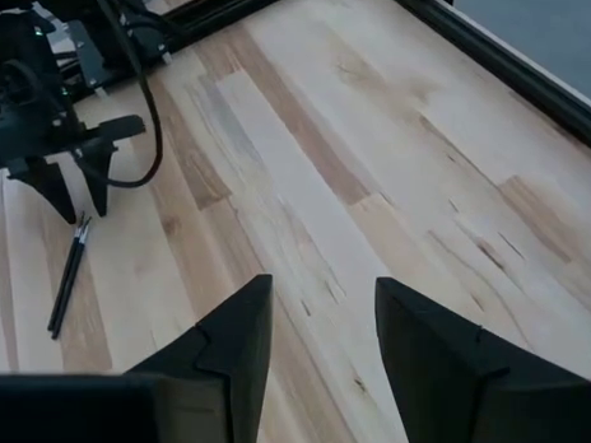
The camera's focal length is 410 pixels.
Q1. How far is the surface at (445, 374) from me, looking through this camera in inches? No need to be exact. Write numbers in words.
A1. three inches

Q2. What's the distance to the surface at (357, 175) from the camera position in inches? No need to be exact. Write numbers in words.
A2. seventeen inches

Q3. Give me the depth of the surface at (161, 155). Report lengths in inches. No need to be exact. Write numbers in words.
A3. nineteen inches

Q4. Along the viewing direction, how far away is the surface at (194, 251) in inches? No need to be exact. Write numbers in words.
A4. seventeen inches

